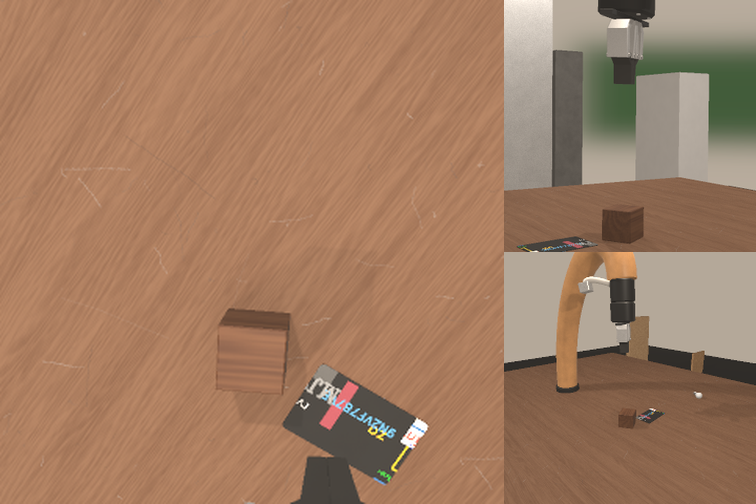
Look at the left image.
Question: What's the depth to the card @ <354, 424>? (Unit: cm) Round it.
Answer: 37 cm

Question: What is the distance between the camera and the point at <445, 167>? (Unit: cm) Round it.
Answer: 34 cm

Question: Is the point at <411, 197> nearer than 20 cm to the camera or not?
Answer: No

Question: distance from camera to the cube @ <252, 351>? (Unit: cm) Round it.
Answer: 33 cm

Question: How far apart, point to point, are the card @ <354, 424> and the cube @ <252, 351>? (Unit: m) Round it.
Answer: 0.10 m

